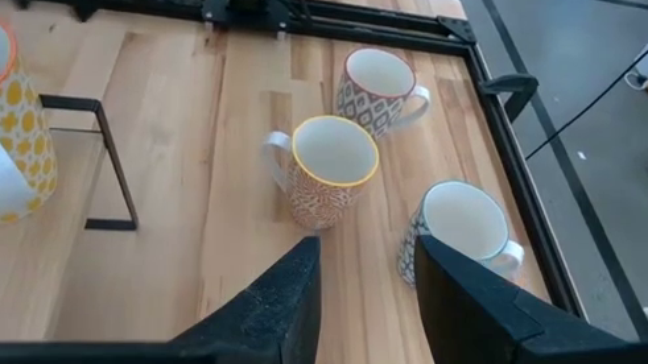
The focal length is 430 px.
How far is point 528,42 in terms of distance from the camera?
100.55 inches

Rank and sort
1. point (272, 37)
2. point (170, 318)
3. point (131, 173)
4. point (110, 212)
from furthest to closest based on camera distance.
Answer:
point (272, 37) > point (131, 173) > point (110, 212) > point (170, 318)

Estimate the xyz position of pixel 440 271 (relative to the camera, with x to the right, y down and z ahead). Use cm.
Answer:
(2.4, 1.8, 8.7)

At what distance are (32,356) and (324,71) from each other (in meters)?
0.627

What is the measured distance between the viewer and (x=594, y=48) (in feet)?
8.791

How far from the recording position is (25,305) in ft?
0.802

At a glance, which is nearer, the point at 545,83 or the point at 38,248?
the point at 38,248

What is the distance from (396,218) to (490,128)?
0.241 metres

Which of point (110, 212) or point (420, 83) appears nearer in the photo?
point (110, 212)

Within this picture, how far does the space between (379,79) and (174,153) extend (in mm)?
253

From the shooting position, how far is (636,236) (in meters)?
1.780

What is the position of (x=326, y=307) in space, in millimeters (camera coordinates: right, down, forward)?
(3, 126, 432)

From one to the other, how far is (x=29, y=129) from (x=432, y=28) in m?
0.664

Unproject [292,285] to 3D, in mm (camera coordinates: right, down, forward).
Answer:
(-6, 18, 77)

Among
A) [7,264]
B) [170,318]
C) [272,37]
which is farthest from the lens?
[272,37]

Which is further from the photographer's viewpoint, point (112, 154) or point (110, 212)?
point (110, 212)

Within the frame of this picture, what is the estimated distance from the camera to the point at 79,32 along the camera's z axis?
58.1 cm

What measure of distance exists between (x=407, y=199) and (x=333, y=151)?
144 millimetres

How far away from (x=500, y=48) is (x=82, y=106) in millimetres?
2567

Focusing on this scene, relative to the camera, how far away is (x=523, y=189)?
22.02 inches

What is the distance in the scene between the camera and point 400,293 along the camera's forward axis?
458 mm

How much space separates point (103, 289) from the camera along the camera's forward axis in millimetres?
400

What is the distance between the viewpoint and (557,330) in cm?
6.1
